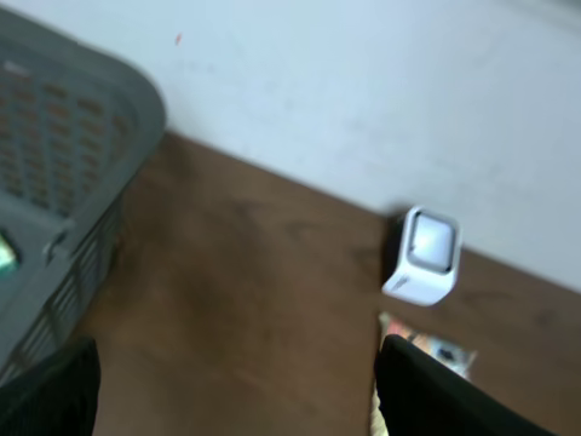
The distance from the fingertips to the basket located at 5,122 is 0.399 m.
